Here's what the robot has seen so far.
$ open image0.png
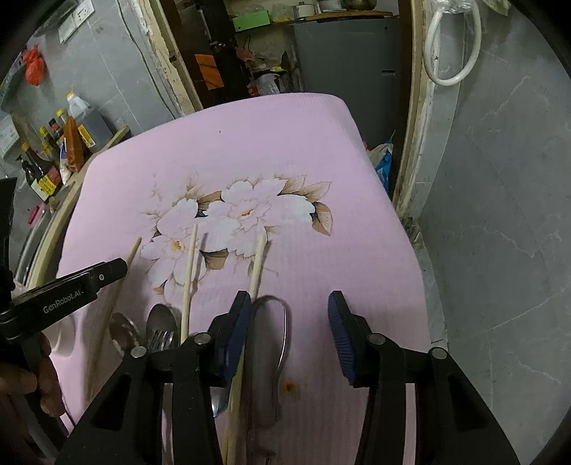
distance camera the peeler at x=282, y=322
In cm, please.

Approximately 12.6 centimeters.

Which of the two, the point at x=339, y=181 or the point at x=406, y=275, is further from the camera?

The point at x=339, y=181.

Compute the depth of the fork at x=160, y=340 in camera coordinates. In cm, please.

Approximately 12.1 centimeters.

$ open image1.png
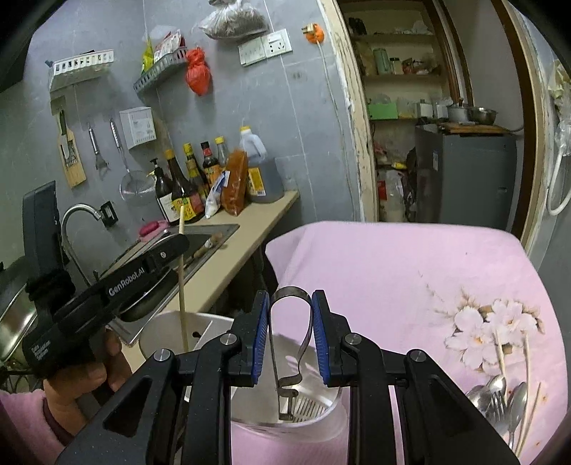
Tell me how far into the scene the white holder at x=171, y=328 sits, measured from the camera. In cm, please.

Approximately 18.5 centimeters.

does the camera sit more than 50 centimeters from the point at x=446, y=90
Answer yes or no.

Yes.

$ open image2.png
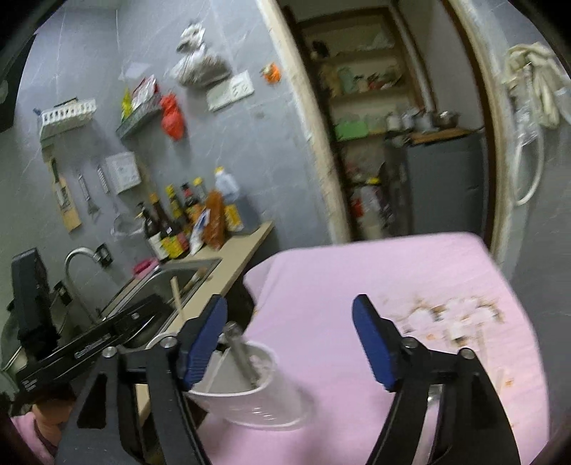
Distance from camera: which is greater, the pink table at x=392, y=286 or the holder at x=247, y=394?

The pink table.

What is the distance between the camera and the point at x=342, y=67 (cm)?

Approximately 142.1 centimeters.

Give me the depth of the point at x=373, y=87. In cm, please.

Approximately 141.6 centimeters.

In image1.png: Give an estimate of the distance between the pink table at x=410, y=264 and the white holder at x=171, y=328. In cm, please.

Approximately 35.0 centimeters.

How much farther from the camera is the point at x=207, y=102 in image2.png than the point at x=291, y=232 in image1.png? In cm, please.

15.3 centimeters.

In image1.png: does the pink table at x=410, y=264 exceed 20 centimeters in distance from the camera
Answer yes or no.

Yes.

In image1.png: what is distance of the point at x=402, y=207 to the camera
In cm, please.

Approximately 146.9 centimeters.

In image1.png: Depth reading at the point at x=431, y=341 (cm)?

Approximately 21.0 centimeters.

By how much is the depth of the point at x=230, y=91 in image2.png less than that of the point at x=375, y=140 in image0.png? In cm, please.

40.8 centimeters.

